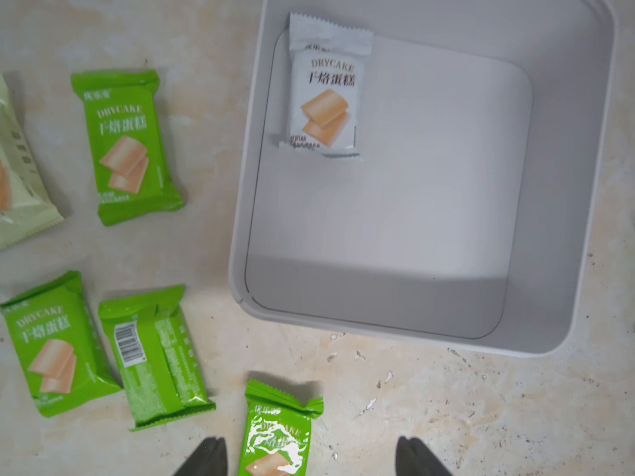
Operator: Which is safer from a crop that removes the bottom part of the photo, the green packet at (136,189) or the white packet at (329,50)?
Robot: the white packet
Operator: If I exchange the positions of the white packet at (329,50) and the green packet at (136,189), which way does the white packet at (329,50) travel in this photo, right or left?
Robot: left
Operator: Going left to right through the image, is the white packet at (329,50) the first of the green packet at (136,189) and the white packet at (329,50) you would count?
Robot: no
